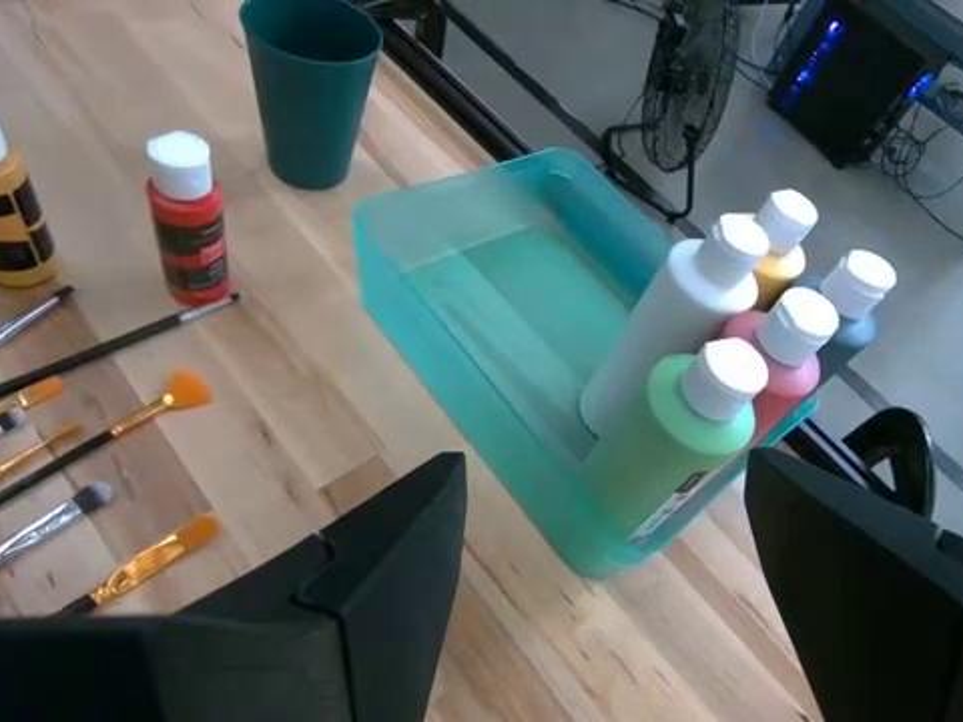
Suppose the dark cup gets carried past the small blue bottle located at (857, 281) to its far side. Would it go left or right across the image?
Right
After img = np.flipud(img), which side of the dark cup is the white bottle located at (701, 289) on, left or right?
Right
Which way in the image should the white bottle located at (701, 289) be dragged so it ends up nearer the small blue bottle located at (857, 281), right or left?
Right
If you convert top-origin pixel y to y-up coordinates using y' = height - y, which has the smaller y', the dark cup or the small blue bottle located at (857, 281)?
The small blue bottle
